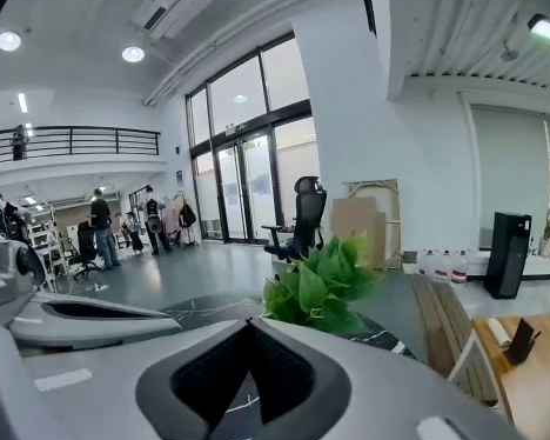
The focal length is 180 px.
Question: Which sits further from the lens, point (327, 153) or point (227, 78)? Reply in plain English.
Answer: I think point (227, 78).

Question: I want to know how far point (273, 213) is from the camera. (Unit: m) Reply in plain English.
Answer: 3.73 m.

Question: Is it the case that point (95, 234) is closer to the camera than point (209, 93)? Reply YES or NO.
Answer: YES

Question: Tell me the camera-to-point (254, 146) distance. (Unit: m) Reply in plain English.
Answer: Point (254, 146) sits about 3.71 m away.

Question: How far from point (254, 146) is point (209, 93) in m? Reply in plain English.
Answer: 2.16 m

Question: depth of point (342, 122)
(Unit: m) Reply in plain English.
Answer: Roughly 2.56 m from the viewpoint.

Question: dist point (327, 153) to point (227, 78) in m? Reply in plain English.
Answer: They're about 3.29 m apart.

